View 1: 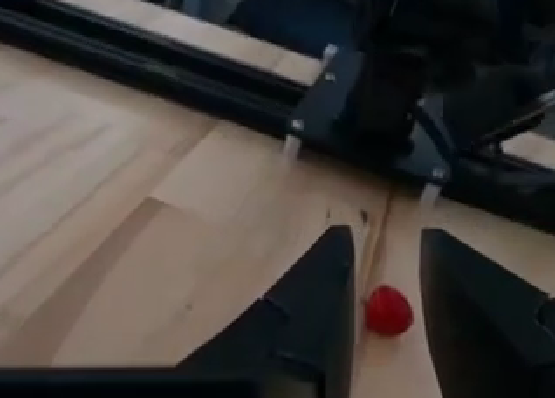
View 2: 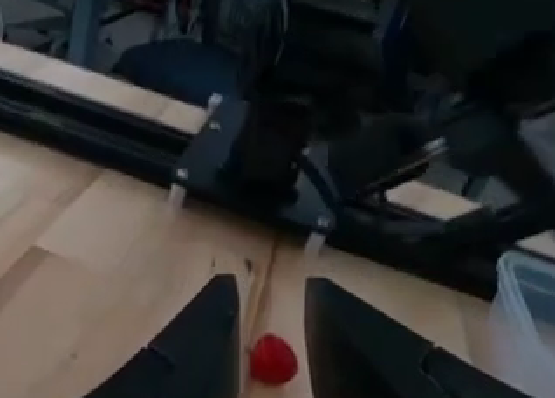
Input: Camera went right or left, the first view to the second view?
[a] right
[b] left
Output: a
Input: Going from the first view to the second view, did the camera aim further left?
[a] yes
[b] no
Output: b
